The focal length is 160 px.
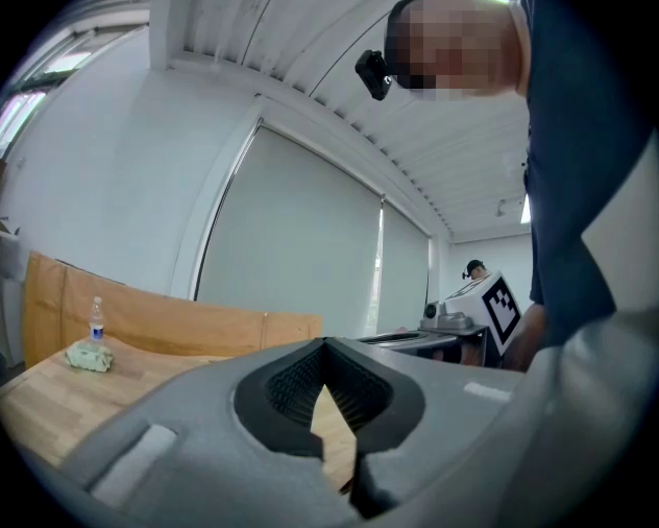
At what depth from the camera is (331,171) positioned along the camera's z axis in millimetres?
1557

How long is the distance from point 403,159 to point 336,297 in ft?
6.508

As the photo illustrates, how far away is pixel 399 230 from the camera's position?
2.244 metres

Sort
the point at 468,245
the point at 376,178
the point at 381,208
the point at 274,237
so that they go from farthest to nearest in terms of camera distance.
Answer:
the point at 468,245 → the point at 381,208 → the point at 376,178 → the point at 274,237

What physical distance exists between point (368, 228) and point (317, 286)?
96.2 cm

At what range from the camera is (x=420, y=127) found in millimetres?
1294

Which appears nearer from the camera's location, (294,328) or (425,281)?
(294,328)

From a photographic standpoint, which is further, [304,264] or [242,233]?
[304,264]

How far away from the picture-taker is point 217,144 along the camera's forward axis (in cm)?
77.3

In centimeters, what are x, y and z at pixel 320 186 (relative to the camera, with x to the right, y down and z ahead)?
(-8.8, -77.1, 146.1)

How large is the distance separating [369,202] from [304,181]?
35.35 inches

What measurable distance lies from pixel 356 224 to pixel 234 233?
1209 millimetres

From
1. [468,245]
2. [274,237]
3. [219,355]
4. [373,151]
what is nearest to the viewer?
[219,355]

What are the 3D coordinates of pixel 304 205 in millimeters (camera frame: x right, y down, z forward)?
(-218, -526, 1342)

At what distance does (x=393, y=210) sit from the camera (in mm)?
2205

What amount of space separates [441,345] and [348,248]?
149.2cm

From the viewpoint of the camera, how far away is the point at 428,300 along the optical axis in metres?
2.670

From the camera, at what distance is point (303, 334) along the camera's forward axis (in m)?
1.002

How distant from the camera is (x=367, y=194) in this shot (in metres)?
1.871

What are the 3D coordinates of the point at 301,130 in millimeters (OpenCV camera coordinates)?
(-277, -1339, 1290)

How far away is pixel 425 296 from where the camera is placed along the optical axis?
8.564 feet

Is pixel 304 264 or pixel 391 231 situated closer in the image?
pixel 304 264

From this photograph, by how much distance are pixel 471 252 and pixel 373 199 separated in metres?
2.873
